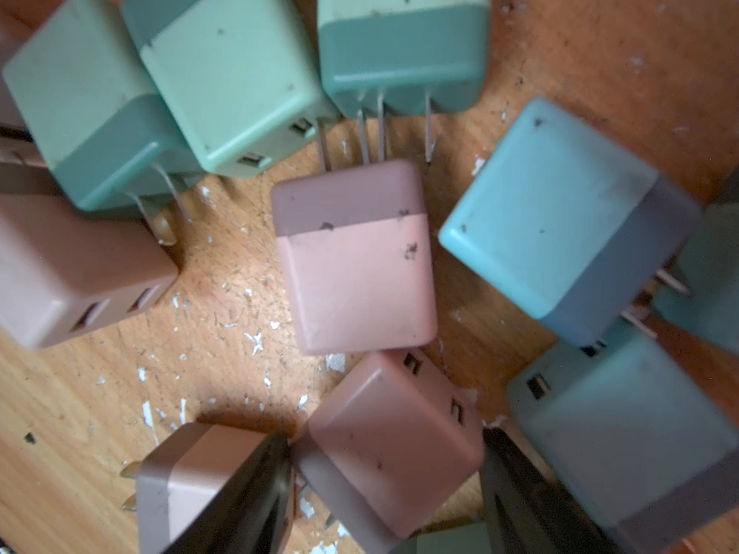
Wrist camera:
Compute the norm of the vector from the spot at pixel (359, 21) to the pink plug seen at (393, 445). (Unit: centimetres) 9.9
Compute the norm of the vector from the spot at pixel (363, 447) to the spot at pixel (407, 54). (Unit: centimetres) 9.3
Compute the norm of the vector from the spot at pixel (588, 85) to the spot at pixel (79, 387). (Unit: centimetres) 21.8
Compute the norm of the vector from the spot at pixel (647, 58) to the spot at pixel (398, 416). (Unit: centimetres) 11.6
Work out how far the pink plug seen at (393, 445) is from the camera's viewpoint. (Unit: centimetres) 8.4
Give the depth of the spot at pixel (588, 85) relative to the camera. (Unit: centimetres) 8.6
